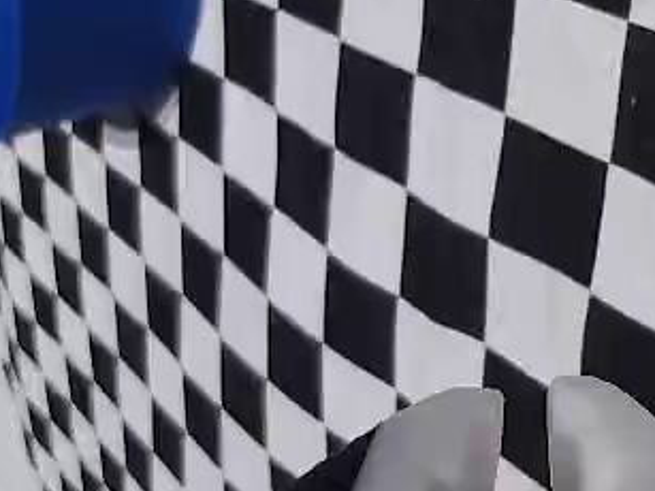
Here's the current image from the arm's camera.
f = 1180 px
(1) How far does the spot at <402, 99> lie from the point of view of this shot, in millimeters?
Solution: about 188 mm
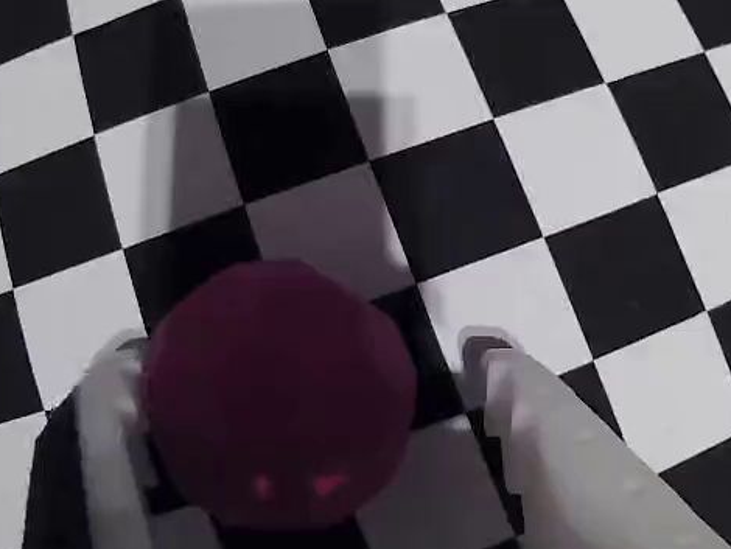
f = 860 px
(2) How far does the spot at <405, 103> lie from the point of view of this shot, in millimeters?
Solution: about 133 mm
